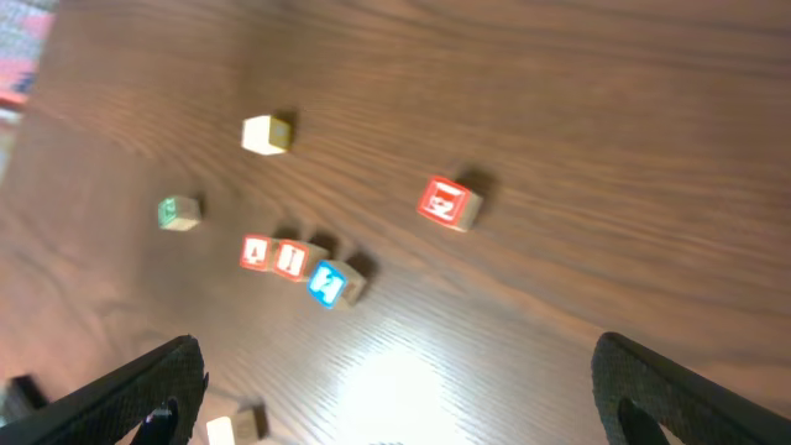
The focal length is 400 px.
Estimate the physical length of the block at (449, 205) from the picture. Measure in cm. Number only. 4.3
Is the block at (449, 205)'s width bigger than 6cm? No
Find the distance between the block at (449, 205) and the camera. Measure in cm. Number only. 28.5
